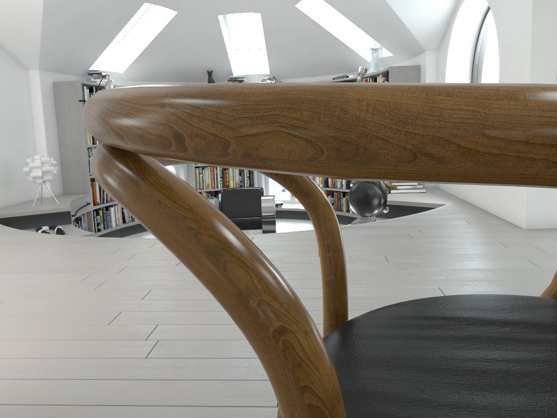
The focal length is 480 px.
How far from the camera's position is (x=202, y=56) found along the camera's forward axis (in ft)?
23.2

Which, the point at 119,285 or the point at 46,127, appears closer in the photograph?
the point at 119,285

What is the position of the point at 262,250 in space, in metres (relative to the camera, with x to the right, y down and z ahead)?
(-0.09, 0.33, 2.83)

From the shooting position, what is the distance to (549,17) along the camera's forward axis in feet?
9.69

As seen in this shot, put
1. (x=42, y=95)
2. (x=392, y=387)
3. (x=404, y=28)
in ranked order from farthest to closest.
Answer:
(x=42, y=95)
(x=404, y=28)
(x=392, y=387)

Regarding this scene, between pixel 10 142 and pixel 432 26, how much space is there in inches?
179

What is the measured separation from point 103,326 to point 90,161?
182 inches

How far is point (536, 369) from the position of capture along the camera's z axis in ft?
1.34

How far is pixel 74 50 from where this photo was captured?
565 cm

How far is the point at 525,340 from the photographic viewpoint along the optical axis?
462 millimetres

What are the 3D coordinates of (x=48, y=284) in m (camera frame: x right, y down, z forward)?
(-1.11, 0.43, 2.32)

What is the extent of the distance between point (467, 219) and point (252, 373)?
2597 mm

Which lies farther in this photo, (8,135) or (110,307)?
(8,135)

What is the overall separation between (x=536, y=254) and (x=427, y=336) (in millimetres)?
2390

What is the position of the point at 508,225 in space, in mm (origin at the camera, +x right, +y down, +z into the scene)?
(1560, 207, 3272)

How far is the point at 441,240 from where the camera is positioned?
9.56ft

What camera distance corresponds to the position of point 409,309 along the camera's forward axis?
21.7 inches

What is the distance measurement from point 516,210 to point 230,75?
5.10m

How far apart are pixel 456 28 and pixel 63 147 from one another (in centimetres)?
463

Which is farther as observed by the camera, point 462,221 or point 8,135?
point 8,135

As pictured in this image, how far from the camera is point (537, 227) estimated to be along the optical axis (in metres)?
3.13

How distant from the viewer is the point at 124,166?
9.8 inches

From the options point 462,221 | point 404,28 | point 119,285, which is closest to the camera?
point 119,285
